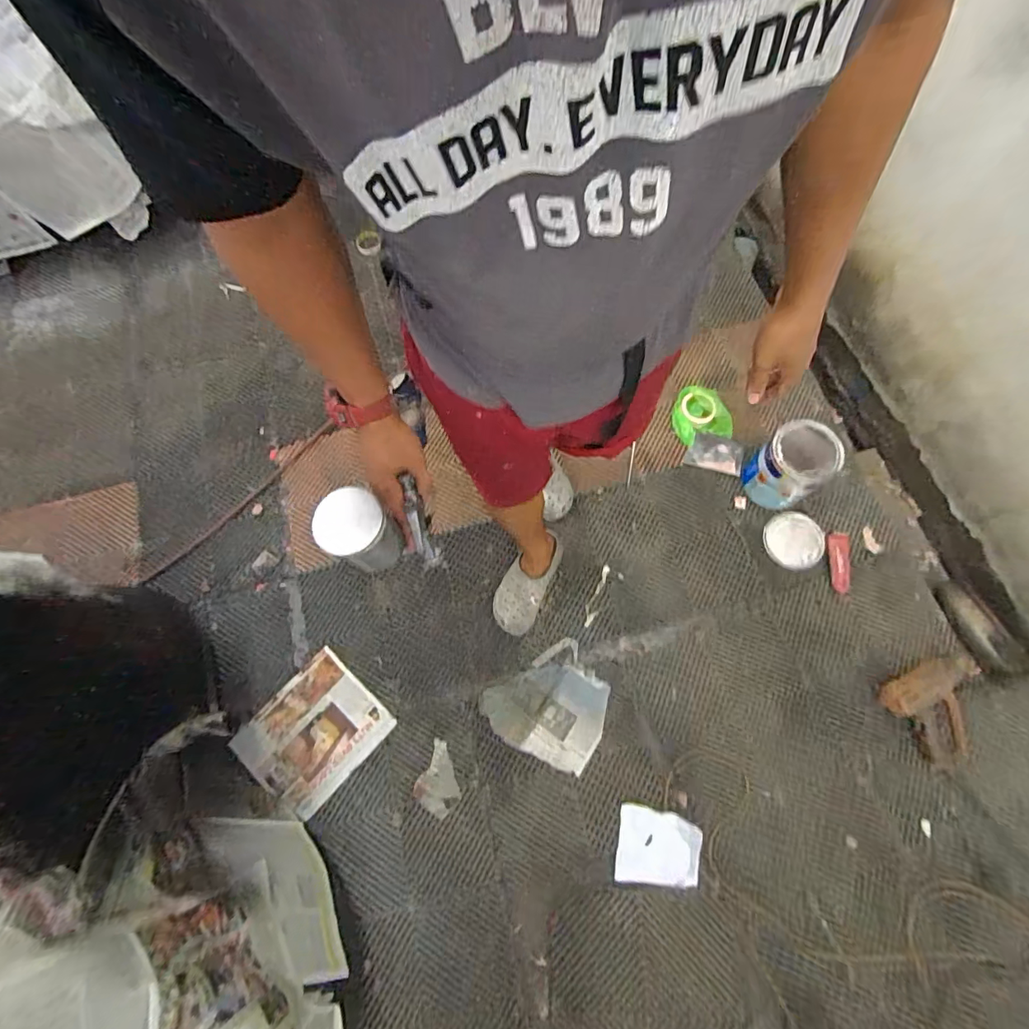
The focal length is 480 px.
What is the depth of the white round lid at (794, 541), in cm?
133.3
